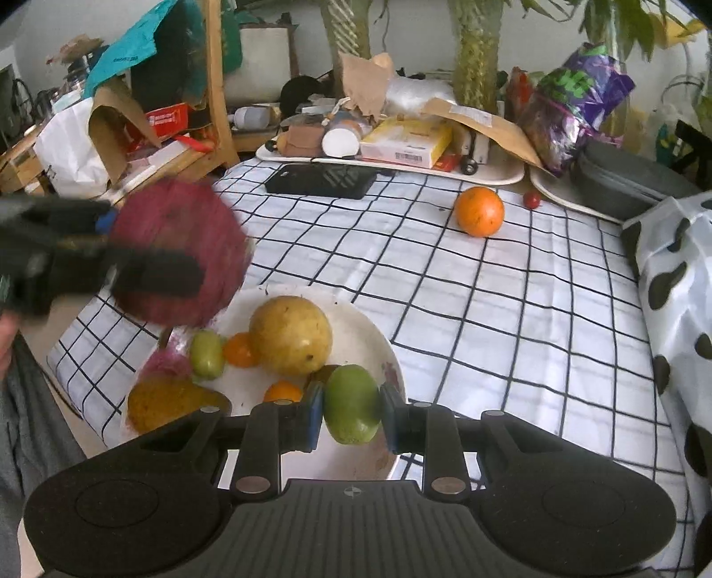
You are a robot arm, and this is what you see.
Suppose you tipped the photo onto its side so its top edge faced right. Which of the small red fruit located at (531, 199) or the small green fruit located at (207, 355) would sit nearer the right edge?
The small red fruit

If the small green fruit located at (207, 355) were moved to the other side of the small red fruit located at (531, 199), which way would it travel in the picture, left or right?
Right

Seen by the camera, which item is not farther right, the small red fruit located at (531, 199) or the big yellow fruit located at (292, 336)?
The big yellow fruit

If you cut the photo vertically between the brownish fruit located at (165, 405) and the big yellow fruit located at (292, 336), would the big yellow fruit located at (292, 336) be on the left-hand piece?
No

